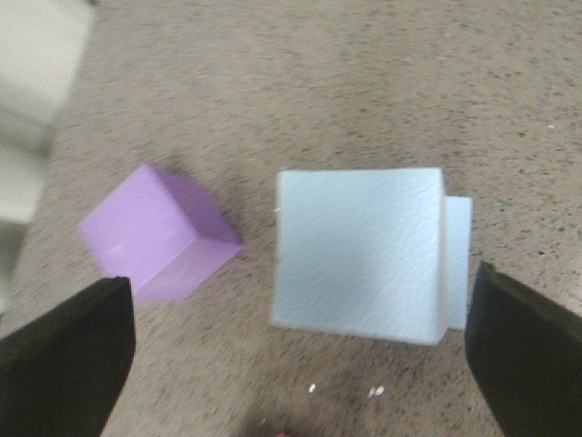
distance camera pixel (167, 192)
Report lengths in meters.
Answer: About 0.270 meters.
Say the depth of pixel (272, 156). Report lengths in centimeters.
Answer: About 31.7 centimeters.
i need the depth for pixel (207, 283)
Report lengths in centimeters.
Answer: About 31.9 centimeters.
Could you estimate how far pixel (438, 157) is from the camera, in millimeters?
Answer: About 280 millimeters.
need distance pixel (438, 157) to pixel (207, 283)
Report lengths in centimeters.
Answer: About 17.0 centimeters.
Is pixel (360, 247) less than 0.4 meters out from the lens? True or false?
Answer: True.
